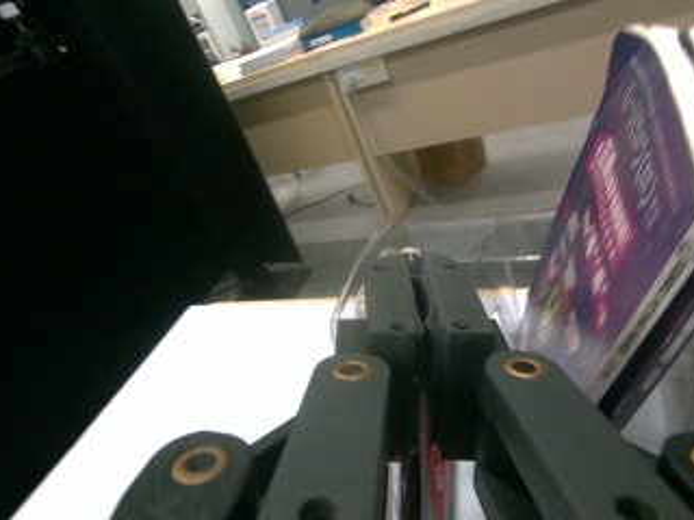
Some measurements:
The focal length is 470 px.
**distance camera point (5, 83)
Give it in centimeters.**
approximately 121.5 centimeters

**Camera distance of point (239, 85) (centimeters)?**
approximately 169.7 centimeters

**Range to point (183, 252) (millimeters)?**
approximately 1683 millimeters

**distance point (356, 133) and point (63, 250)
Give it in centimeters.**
approximately 97.9 centimeters

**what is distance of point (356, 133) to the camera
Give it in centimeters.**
approximately 167.3 centimeters

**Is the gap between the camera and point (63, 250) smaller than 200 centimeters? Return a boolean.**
true

